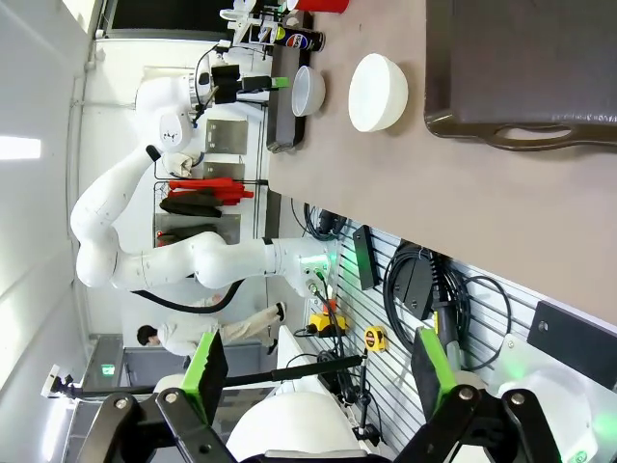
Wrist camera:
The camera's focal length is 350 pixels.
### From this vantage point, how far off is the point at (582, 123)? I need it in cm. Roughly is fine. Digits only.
21

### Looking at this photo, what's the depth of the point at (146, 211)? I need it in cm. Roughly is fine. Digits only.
427

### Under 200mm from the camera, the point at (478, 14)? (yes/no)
no

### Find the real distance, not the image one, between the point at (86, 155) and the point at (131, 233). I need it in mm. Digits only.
1227

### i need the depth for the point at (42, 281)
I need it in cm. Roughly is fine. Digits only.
294

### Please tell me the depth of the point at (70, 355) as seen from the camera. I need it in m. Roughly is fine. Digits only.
3.64

